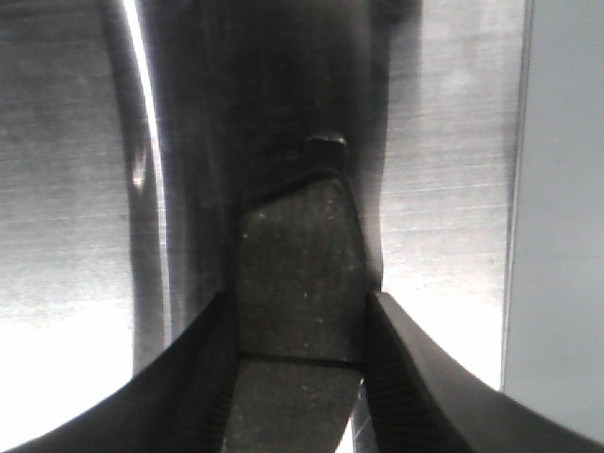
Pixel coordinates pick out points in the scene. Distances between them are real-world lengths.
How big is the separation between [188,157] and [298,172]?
2.8 centimetres

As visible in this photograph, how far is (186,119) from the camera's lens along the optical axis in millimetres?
113

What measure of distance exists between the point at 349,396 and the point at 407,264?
1.45 inches

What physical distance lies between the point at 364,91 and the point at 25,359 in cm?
12.5

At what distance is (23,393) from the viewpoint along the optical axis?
14.5 cm

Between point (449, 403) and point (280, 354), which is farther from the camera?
point (280, 354)

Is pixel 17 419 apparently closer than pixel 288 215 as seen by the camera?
No

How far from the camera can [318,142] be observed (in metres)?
0.11

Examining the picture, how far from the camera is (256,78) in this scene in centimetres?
10.9

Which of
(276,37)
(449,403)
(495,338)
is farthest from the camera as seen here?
(495,338)

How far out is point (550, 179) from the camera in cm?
12.9

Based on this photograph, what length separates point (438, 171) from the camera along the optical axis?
11.5 cm

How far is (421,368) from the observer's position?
80 millimetres

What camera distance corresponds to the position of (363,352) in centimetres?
11.6

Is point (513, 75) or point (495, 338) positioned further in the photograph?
point (495, 338)

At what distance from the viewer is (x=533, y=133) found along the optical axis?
0.12m

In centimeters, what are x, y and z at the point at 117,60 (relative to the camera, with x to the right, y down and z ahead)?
(-4.3, -3.5, 10.9)

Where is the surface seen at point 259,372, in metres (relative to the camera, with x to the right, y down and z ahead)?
(-0.011, 0.040, 0.116)

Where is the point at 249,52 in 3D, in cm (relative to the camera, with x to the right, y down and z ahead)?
(-1.2, -3.7, 10.7)

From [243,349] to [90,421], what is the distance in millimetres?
52

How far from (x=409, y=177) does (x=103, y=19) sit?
0.08 m

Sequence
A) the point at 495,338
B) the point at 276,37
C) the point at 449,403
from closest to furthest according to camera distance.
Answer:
the point at 449,403 → the point at 276,37 → the point at 495,338
